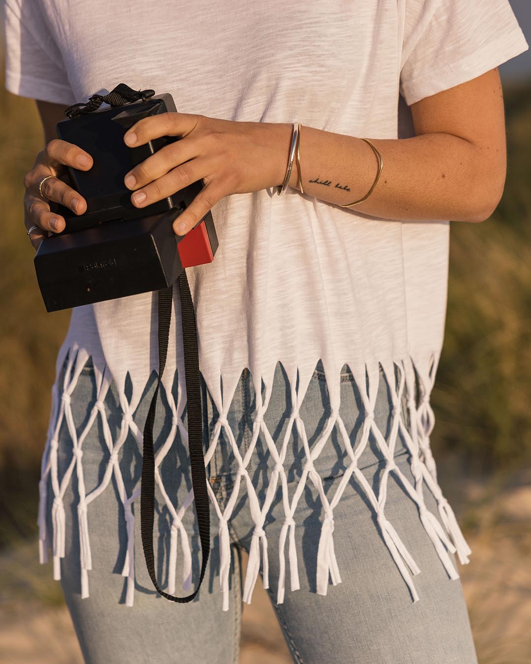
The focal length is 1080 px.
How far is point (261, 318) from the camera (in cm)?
94.6
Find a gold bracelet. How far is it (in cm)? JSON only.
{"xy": [299, 163], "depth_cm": 90.8}
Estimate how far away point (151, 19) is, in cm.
100.4
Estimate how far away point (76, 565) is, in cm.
101.1
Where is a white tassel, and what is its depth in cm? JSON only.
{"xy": [130, 554], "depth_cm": 98.9}
